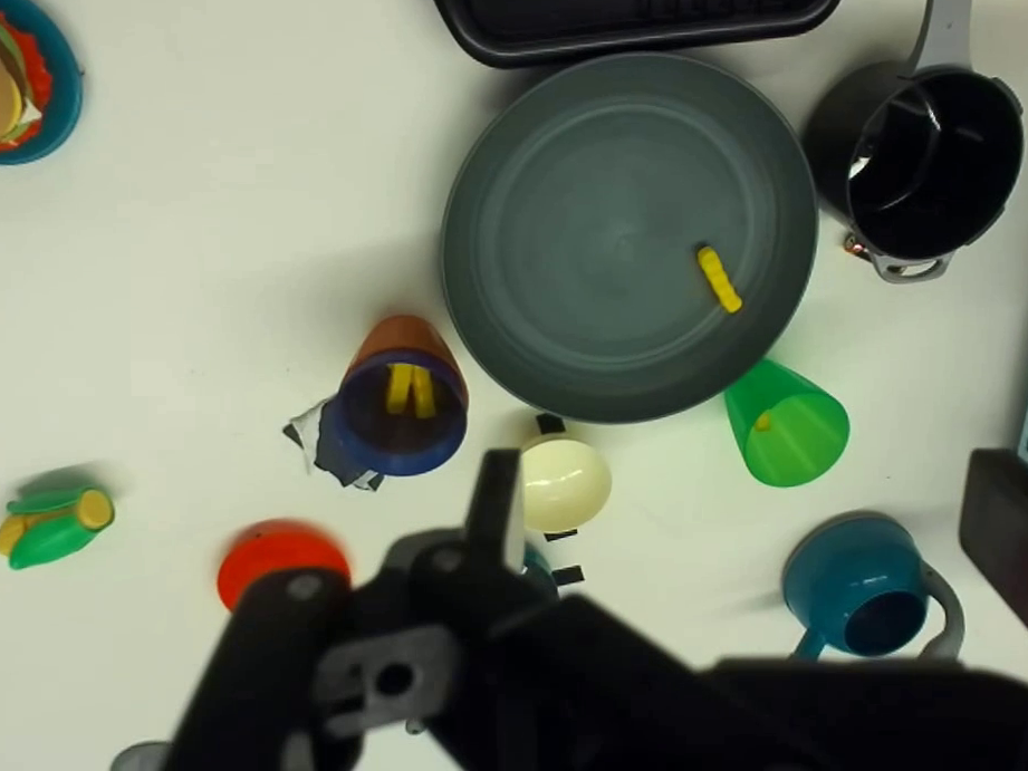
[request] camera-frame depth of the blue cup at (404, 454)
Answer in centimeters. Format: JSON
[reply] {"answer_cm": 49.1}
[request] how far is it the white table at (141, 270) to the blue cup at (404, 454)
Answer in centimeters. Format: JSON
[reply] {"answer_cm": 20.3}
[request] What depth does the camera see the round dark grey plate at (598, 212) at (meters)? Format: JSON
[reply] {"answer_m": 0.541}
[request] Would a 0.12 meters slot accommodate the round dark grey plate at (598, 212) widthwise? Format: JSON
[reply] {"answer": false}
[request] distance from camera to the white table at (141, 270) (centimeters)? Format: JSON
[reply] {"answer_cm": 50.9}
